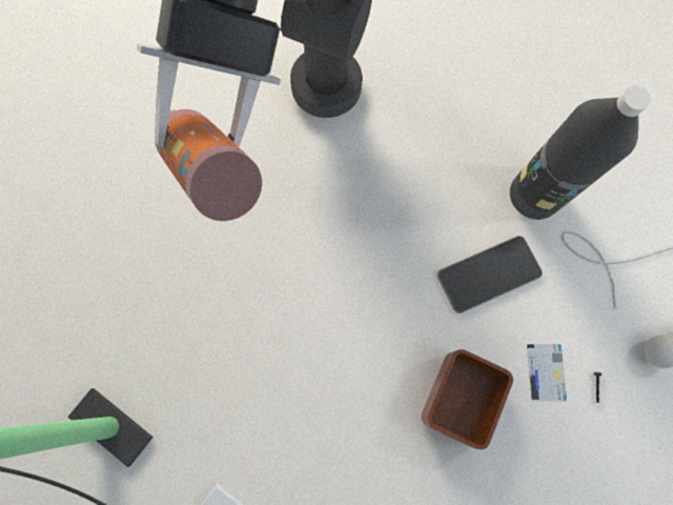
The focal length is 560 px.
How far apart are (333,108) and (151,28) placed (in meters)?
0.367

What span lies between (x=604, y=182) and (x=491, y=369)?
38.0 centimetres

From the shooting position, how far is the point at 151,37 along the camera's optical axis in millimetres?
983

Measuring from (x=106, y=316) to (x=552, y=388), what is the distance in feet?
2.275

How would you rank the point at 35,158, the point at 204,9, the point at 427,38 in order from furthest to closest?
the point at 427,38, the point at 35,158, the point at 204,9

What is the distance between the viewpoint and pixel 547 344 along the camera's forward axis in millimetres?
861

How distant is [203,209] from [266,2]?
2.272ft

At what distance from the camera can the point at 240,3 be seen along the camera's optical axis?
1.516ft

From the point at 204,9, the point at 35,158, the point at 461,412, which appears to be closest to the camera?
the point at 204,9

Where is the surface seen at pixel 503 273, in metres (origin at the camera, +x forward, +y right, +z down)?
(0.881, 0.264, 0.033)

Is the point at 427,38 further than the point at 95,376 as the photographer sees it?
Yes

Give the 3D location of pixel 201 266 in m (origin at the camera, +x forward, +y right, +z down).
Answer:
(0.882, -0.215, 0.023)

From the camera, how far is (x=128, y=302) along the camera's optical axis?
86.6cm

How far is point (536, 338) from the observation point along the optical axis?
86.4cm

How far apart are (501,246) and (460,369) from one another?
0.681 ft

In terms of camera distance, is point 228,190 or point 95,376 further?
point 95,376

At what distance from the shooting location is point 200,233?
2.939 feet

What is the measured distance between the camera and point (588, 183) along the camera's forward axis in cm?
76.0

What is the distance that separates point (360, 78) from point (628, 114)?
44.1 cm

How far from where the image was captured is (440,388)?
789 mm

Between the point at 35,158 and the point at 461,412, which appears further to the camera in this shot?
the point at 35,158

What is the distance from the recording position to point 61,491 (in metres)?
0.796

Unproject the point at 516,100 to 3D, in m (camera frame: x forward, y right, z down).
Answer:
(0.966, 0.314, -0.265)
